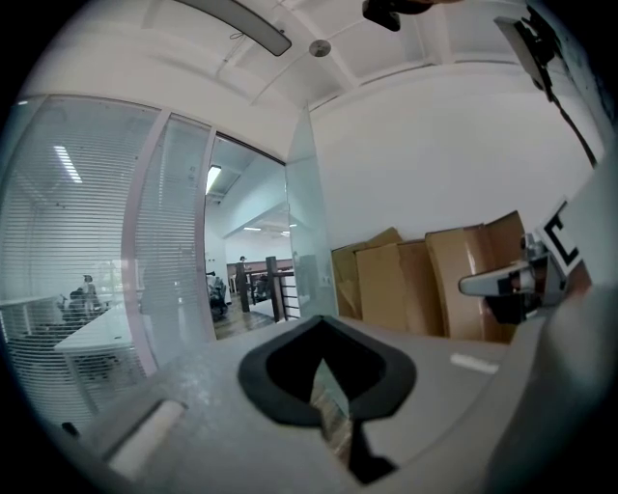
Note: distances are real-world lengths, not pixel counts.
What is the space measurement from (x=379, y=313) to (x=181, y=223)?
1.33 meters

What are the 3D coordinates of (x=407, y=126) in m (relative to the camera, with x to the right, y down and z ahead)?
(0.918, -1.156, 1.041)

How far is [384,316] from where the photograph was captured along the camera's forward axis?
0.79m

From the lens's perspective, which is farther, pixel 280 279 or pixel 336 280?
pixel 280 279

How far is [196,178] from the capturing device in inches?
30.53

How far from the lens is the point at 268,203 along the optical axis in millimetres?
2429

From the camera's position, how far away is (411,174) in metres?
1.04

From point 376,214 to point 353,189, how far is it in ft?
1.13

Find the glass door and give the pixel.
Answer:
(304, 240)

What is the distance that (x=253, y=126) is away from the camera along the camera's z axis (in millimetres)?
1182

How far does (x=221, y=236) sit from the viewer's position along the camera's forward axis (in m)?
3.75

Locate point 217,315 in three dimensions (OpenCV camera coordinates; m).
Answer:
(-2.002, 1.469, 2.536)

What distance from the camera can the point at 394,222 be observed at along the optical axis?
3.637 feet

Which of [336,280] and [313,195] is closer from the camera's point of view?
[313,195]

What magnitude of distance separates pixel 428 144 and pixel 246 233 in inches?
193.85

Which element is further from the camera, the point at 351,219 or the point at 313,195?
the point at 351,219

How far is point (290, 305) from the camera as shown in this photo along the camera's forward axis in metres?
2.14

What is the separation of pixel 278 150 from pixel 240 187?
6.936ft
